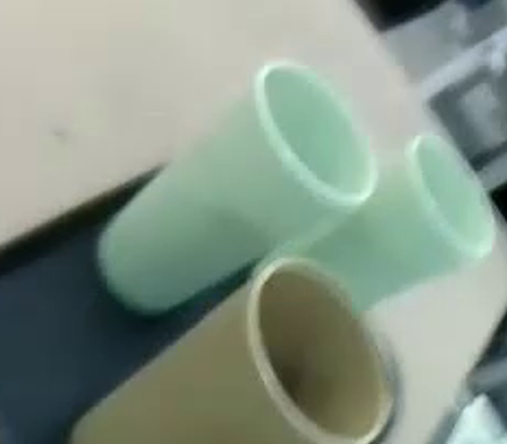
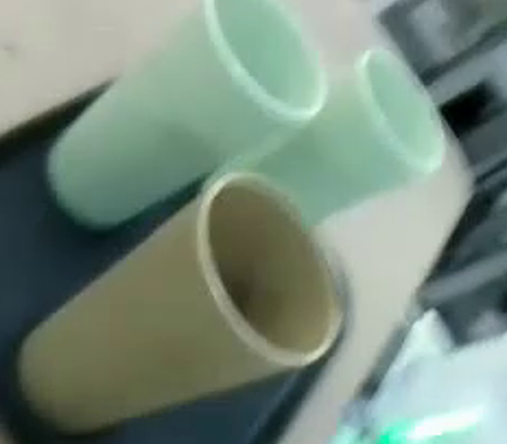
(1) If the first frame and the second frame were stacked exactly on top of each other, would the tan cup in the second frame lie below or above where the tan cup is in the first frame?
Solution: Above.
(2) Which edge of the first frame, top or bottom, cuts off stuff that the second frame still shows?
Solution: Bottom.
